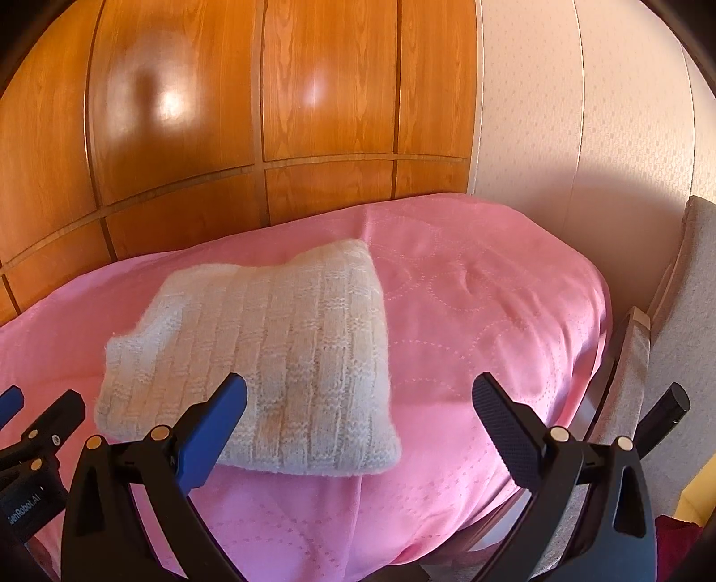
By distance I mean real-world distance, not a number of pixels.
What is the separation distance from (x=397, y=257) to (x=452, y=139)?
59.2cm

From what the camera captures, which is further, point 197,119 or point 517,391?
point 197,119

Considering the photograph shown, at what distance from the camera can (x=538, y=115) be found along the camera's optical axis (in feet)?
2.140

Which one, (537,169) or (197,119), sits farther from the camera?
(537,169)

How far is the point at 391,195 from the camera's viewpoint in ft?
2.535

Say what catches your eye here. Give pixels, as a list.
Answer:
- pale patterned wall (582,134)
- grey upholstered chair (663,349)
- bedspread (470,313)

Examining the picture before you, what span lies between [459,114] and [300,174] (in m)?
0.597

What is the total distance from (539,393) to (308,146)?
2.207 ft

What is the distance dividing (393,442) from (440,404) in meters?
0.102

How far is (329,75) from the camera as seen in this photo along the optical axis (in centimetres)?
49.5

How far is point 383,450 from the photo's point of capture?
6.91 inches

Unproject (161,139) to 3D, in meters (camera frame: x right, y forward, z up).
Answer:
(-0.408, 0.399, 0.344)

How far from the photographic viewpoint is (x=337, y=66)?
1.602ft

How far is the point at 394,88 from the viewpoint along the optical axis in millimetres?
585

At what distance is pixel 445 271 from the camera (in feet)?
1.499

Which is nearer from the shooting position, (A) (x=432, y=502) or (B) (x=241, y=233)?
(A) (x=432, y=502)

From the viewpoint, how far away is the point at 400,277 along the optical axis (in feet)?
1.448

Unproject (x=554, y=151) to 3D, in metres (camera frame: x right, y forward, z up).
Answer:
(0.731, 0.683, 0.539)
